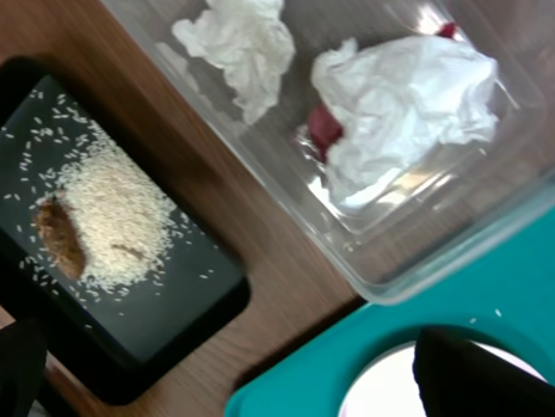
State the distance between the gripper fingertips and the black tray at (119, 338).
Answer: about 321 mm
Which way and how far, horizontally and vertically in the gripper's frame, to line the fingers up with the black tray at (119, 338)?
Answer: 110 mm left, 215 mm down
